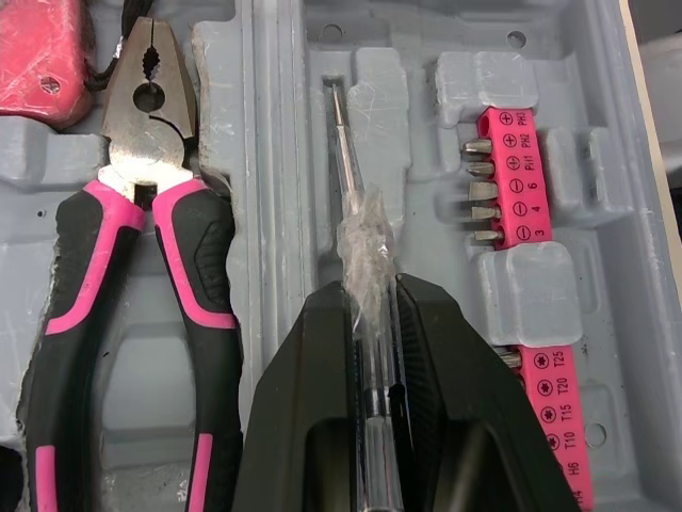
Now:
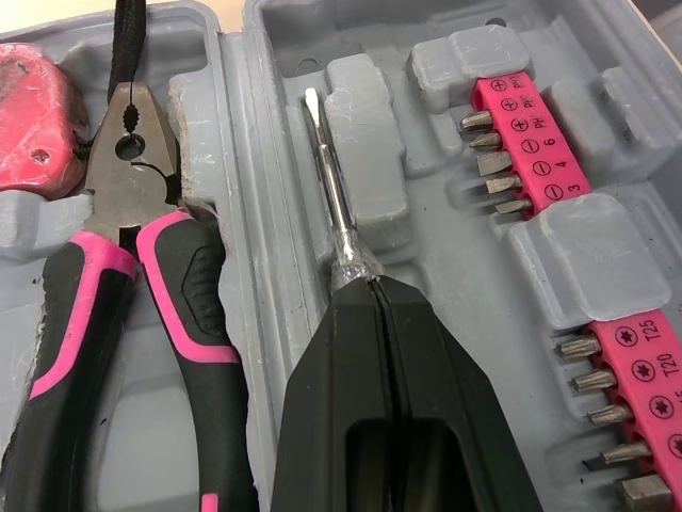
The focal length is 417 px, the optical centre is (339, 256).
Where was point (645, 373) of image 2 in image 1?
[545, 390]
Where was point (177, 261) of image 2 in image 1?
[192, 231]
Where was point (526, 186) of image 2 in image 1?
[504, 221]
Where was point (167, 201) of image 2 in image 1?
[184, 164]
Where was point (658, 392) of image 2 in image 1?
[549, 404]
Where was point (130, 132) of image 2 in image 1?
[149, 80]
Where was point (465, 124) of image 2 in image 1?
[467, 147]
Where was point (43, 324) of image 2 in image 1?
[56, 265]
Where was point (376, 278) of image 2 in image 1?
moved
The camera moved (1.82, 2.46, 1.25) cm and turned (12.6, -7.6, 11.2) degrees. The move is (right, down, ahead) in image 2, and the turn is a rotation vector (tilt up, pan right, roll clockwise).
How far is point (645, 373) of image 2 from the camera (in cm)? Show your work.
Same point in image 1: (545, 390)
Lens distortion: too large to triangulate
Depth by eye: about 9.1 cm
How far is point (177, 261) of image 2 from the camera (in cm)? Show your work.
Same point in image 1: (192, 231)
Lens distortion: small
Corrected for the turn = (192, 231) rotated by (-12.6, 7.6, -11.2) degrees = (256, 345)
Disparity in y = 345 - 261 = 84 px
Pixels from centre = 345 - 256 = 89 px
Depth = (focal length * move down - pixels from centre * move ahead) / disparity = (417 * 2.46 - 89 * 1.25) / 84 = (1025.82 - 111.25) / 84 = 914.57 / 84 = 10.9 cm
